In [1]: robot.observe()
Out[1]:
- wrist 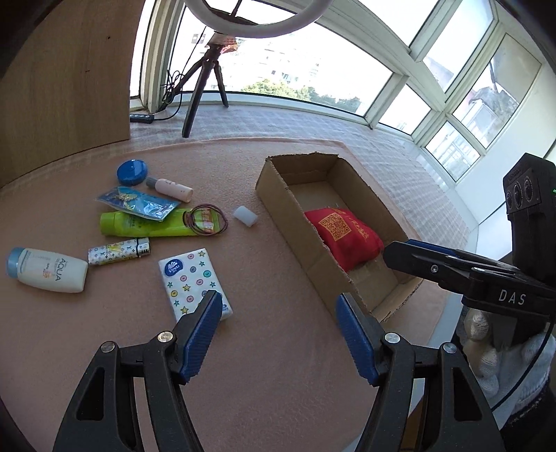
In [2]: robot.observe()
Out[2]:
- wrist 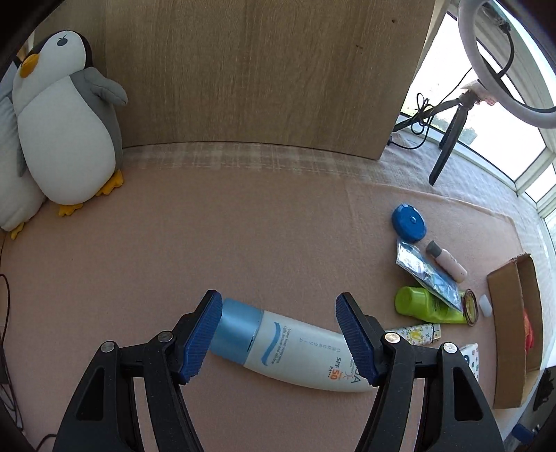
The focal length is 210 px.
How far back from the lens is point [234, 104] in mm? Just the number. 212
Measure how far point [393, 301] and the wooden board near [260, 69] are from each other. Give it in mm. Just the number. 281
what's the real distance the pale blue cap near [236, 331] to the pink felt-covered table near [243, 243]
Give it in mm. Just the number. 84
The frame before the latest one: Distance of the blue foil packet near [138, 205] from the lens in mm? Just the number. 220
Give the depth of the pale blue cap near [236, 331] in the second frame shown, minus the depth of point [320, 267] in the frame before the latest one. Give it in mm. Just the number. -120
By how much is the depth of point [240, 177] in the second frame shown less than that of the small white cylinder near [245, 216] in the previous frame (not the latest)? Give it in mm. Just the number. 58
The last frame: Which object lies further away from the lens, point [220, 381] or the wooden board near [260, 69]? wooden board near [260, 69]
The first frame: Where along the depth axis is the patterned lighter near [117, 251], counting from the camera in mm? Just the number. 192
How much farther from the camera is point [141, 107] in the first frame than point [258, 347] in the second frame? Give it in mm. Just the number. 224
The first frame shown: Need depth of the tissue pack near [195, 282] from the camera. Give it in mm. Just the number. 194
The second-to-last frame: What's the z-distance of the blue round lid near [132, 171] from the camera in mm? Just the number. 251
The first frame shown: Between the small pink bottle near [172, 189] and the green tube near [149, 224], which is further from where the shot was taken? small pink bottle
